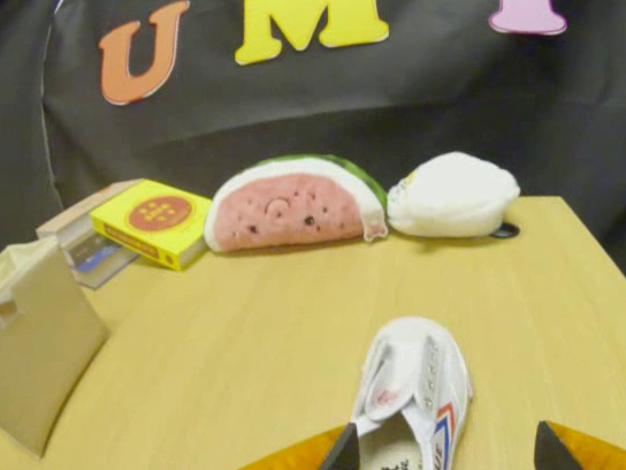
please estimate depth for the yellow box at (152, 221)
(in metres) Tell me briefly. I'd estimate 0.656m.
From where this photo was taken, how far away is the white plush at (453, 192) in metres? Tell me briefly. Approximately 0.465m.
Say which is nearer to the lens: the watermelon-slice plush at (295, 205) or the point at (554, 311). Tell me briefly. I'd say the point at (554, 311).
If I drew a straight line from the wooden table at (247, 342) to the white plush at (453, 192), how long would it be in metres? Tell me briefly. Close to 0.335m.
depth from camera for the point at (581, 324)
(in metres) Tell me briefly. Somewhere near 0.290m.
